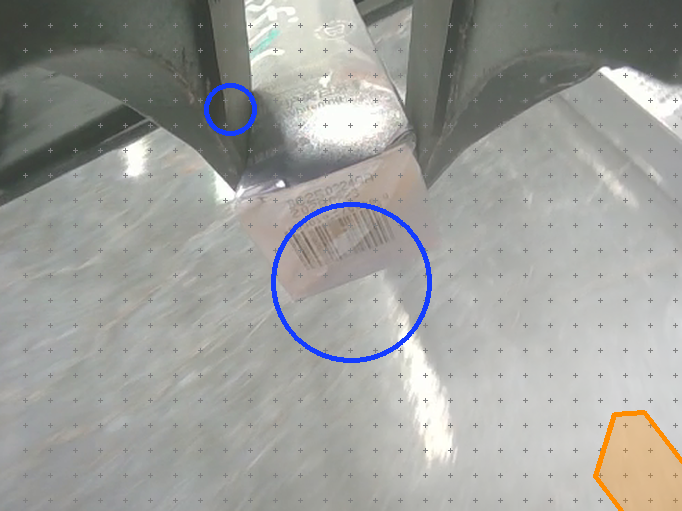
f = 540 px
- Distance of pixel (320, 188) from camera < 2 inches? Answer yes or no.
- No.
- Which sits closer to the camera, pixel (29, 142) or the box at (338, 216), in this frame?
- The box at (338, 216).
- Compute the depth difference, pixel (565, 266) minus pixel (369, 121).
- 2.9 inches.
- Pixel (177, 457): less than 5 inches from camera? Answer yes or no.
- No.
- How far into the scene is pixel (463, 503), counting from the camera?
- 6.9 inches.
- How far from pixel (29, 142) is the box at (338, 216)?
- 13.1 inches.
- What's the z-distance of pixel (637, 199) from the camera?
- 7.3 inches.
